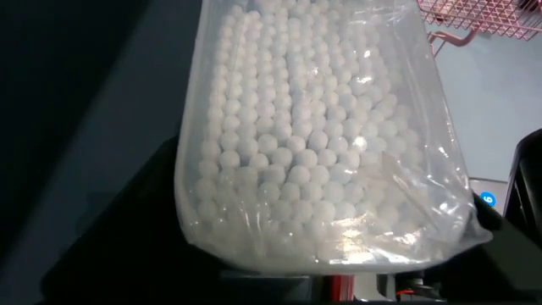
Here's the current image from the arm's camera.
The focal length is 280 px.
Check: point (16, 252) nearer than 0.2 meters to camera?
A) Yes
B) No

A

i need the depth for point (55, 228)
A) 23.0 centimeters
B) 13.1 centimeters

B

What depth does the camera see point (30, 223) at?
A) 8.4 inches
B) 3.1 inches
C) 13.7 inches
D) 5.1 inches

D

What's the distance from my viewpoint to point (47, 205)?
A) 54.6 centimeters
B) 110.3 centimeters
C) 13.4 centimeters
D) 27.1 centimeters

C

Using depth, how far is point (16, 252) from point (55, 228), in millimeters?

17 millimeters.

